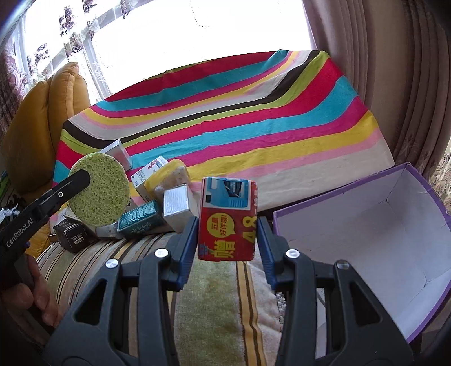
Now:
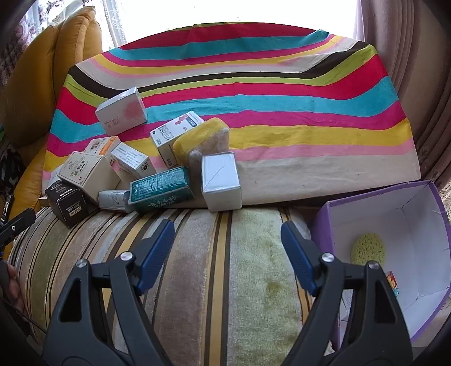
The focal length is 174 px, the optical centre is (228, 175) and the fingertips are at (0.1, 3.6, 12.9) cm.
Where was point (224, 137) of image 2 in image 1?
[182, 173]
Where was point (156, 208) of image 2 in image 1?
[138, 234]
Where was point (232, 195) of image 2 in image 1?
[185, 217]
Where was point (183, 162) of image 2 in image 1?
[154, 197]
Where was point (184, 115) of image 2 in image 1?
[154, 160]
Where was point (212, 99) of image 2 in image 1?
[183, 141]
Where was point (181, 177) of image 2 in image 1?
[152, 208]
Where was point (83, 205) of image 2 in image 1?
[85, 236]
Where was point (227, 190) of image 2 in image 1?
[179, 213]
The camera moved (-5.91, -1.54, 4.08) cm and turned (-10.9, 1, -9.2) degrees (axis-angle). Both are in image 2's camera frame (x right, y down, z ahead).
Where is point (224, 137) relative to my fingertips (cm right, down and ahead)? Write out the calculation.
In image 1: (182, 173)
Lens distortion: small
Without the rotation = (182, 173) rotated by (10.9, -1, 9.2) degrees = (181, 132)
Disparity in x = 181 - 224 = -43 px
Pixels from centre = 181 - 228 = -47 px
Depth = (focal length * move right - pixels from centre * move ahead) / disparity = (174 * (-5.91) - (-47) * 4.08) / (-43) = (-1028.34 - (-191.76)) / (-43) = -836.58 / (-43) = 19.5 cm
Right of the camera = (x - centre x) * depth / focal length = (224 - 228) * 19.5 / 174 = -0.4 cm
Down from the camera = (y - centre y) * depth / focal length = (137 - 175) * 19.5 / 174 = -4.3 cm
From the fingertips = (right, down, depth) - fingertips = (-0.4, -4.3, 19.5) - (0.1, 3.6, 12.9) = (-0.5, -7.9, 6.6) cm
Between the fingers? no
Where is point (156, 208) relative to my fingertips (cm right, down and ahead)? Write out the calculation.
In image 1: (138, 234)
Lens distortion: too large to triangulate
Estimated depth ≈ 17.5 cm
Right of the camera ≈ -7.8 cm
Down from the camera ≈ 3.6 cm
From the fingertips = (right, down, depth) - fingertips = (-7.8, 3.6, 17.5) - (0.1, 3.6, 12.9) = (-7.9, 0.0, 4.6) cm
Between the fingers? no
